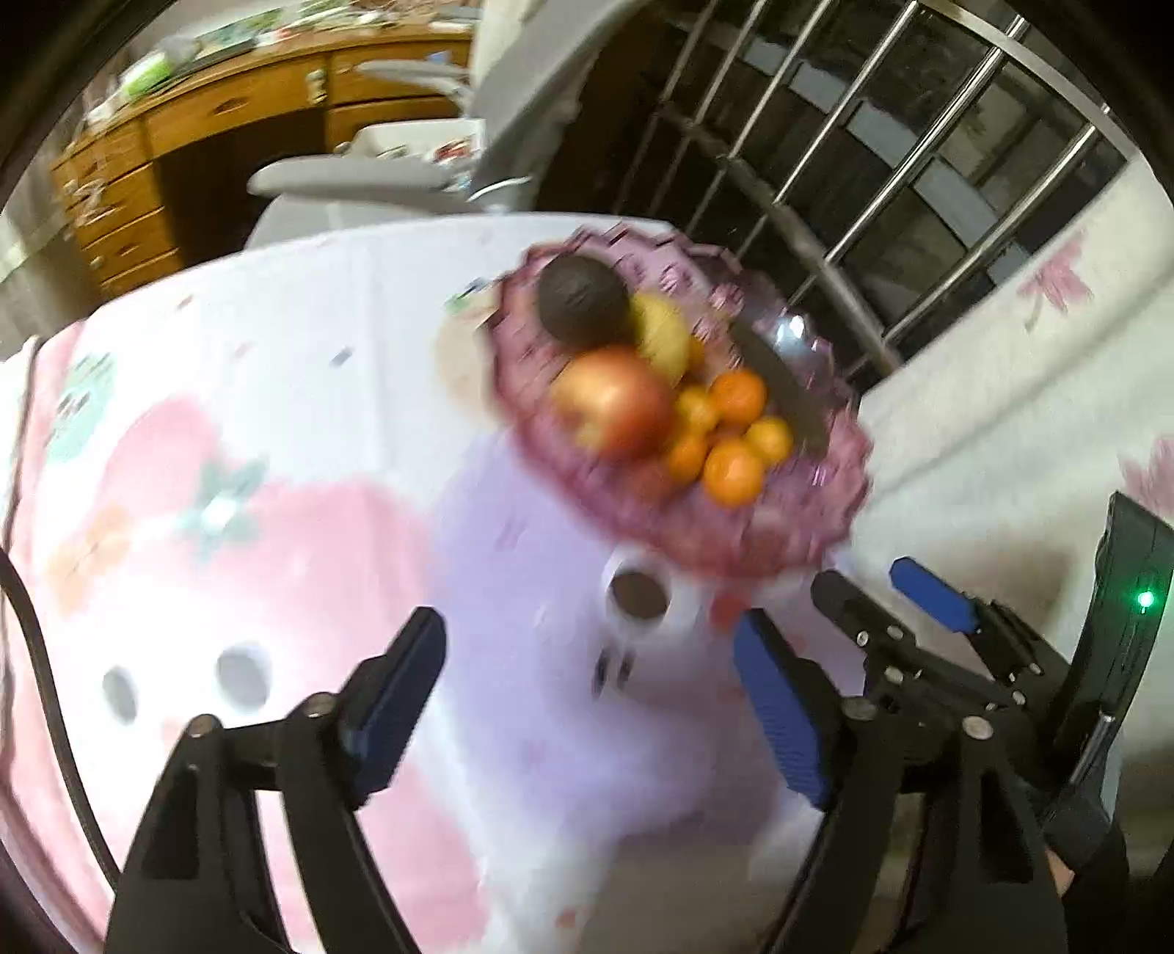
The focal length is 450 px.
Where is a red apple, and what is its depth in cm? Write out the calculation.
Pixel: (617, 405)
Opposite edges: (584, 354), (649, 454)
Apparent span = sqrt((649 - 584)^2 + (454 - 354)^2) = 119 px
Physical span ≈ 6.4 cm
Depth = focal length * physical span / apparent span = 450 * 6.4 / 119 = 24.2 cm
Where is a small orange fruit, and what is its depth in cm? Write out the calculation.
Pixel: (735, 472)
Opposite edges: (710, 452), (756, 498)
Apparent span = sqrt((756 - 710)^2 + (498 - 452)^2) = 65 px
Physical span ≈ 4.0 cm
Depth = focal length * physical span / apparent span = 450 * 4.0 / 65 = 27.7 cm
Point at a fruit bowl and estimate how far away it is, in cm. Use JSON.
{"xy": [808, 501], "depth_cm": 27.2}
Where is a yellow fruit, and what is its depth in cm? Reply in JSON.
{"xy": [662, 332], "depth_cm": 25.6}
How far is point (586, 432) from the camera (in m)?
0.240
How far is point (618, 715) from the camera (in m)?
0.235
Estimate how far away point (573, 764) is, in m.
0.218
